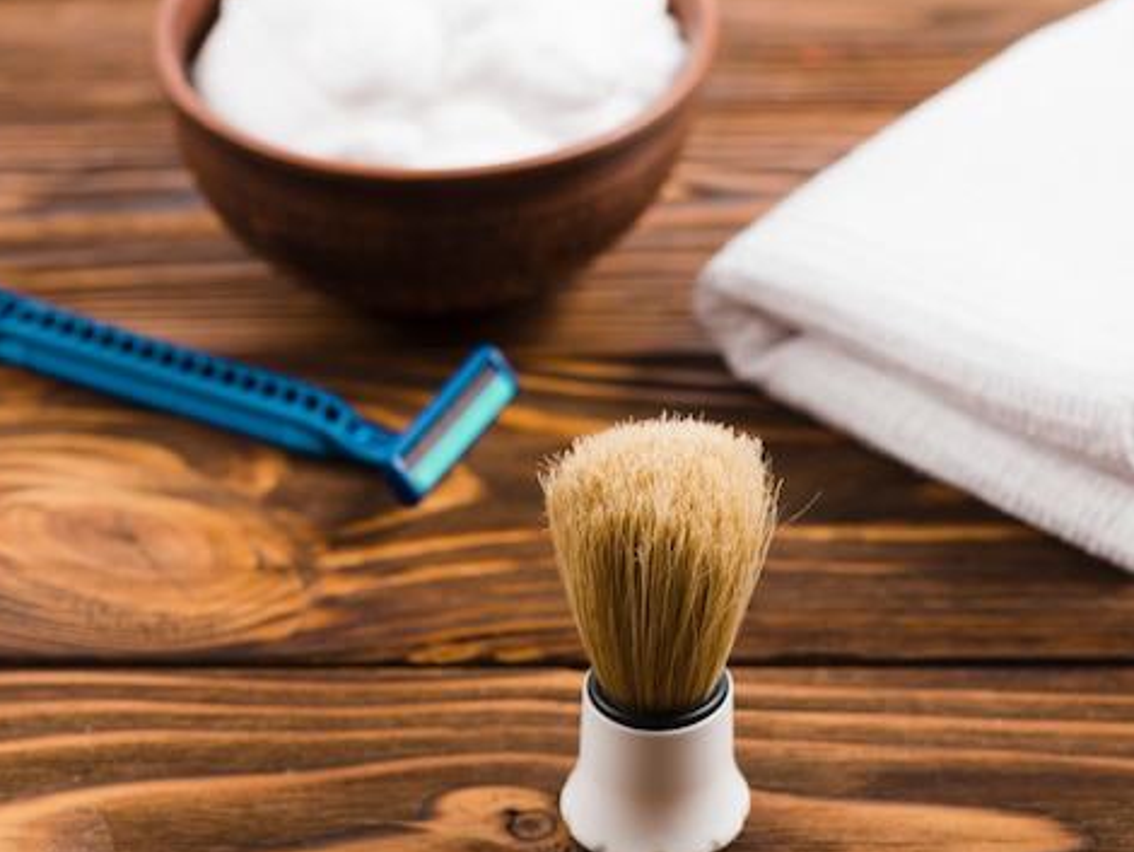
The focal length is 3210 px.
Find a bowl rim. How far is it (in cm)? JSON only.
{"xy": [428, 174], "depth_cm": 63.5}
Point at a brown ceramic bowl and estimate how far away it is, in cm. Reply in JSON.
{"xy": [440, 206], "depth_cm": 64.2}
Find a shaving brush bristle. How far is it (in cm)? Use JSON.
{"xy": [659, 553], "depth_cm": 52.7}
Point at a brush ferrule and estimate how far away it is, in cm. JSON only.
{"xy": [657, 720], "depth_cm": 55.0}
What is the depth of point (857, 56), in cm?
79.0
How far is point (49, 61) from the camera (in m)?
0.785
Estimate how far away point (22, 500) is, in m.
0.638
